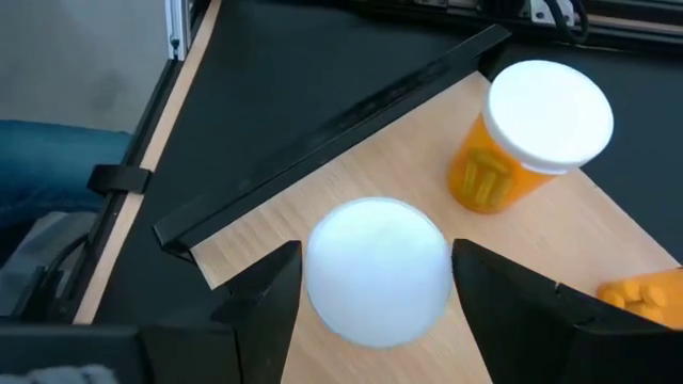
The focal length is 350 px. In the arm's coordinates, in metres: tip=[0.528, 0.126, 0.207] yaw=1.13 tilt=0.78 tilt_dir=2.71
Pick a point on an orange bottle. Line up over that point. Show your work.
Orange bottle: pixel (376, 272)
Going straight down, the gripper lands at: (376, 252)
Error right in the image ≈ -0.001 m
Error up in the image ≈ -0.008 m
Image right, in the arm's axes = (cos(yaw), sin(yaw)) = (cos(1.13), sin(1.13)) = (0.427, 0.904)
Image up, in the arm's axes = (-sin(yaw), cos(yaw)) = (-0.904, 0.427)
Move = error right × image right + error up × image up = -0.001 × (0.427, 0.904) + (-0.008) × (-0.904, 0.427) = (0.007, -0.004) m
New position = tip + move = (0.528, 0.126) + (0.007, -0.004) = (0.535, 0.122) m
Distance to move = √(0.007² + (-0.004)²) = 0.008 m
Lined up before moving (within 0.02 m)? 0.008 < 0.02, so yes
